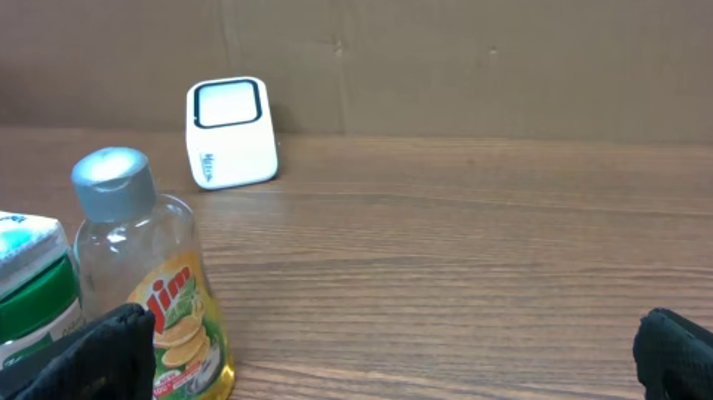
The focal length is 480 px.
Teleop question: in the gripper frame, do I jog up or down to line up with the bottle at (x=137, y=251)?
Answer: Shift down.
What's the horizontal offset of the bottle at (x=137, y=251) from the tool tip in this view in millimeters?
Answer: My estimate is 129 mm left.
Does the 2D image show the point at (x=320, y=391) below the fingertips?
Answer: Yes.
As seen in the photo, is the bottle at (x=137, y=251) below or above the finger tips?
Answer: In the photo, the bottle at (x=137, y=251) is above the finger tips.
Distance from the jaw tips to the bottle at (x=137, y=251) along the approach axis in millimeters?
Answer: Looks like 114 mm.
